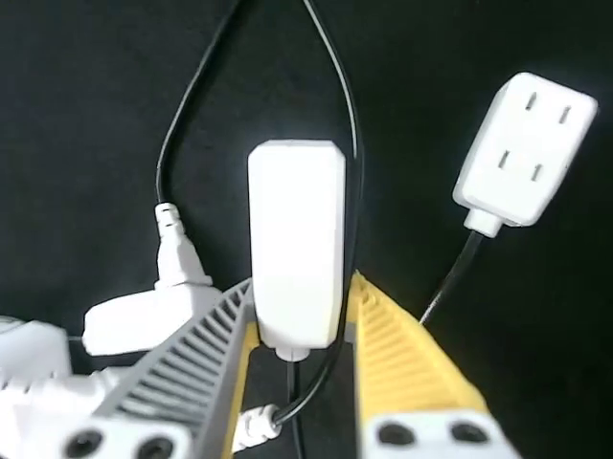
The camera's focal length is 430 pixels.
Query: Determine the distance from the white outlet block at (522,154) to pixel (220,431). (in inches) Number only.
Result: 5.3
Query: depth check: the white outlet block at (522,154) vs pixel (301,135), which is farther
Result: pixel (301,135)
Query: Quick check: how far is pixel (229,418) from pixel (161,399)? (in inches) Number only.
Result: 0.6
